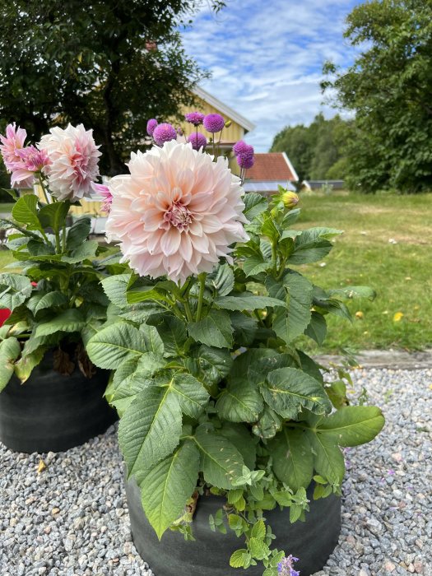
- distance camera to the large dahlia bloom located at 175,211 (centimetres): 94.7
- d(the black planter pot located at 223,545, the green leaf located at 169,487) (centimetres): 14.4
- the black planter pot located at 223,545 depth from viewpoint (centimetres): 108.7
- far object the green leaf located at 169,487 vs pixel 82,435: pixel 82,435
